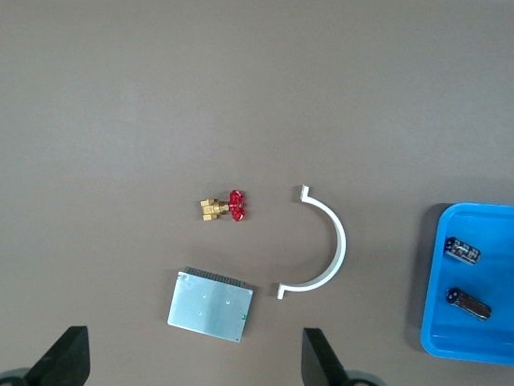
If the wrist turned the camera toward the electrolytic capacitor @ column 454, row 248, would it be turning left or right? Right.
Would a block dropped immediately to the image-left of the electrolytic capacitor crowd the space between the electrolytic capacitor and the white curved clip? Yes.
